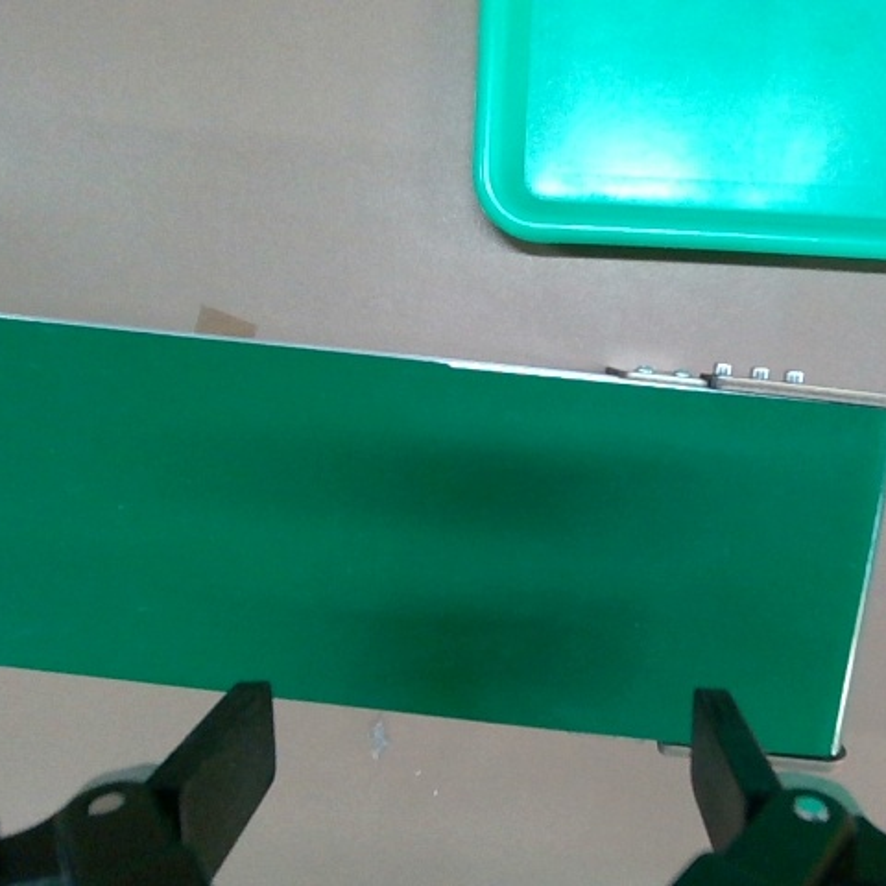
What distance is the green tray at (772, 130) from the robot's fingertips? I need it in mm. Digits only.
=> 289
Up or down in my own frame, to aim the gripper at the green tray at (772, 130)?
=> up
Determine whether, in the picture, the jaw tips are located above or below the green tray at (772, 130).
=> below
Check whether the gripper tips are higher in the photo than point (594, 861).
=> yes
